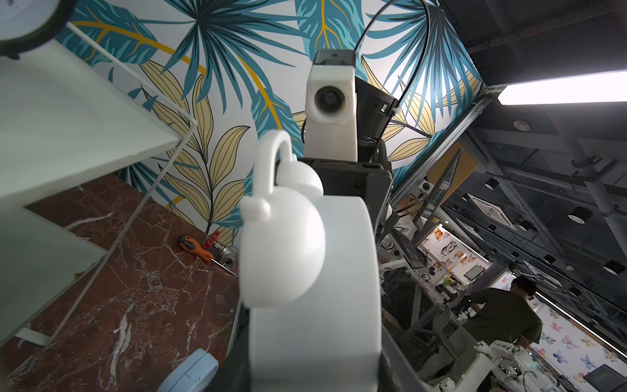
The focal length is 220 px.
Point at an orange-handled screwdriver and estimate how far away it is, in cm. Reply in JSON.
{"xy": [186, 241], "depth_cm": 58.3}
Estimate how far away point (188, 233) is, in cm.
64.7
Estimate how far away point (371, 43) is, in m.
0.63
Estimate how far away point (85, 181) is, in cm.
13.0
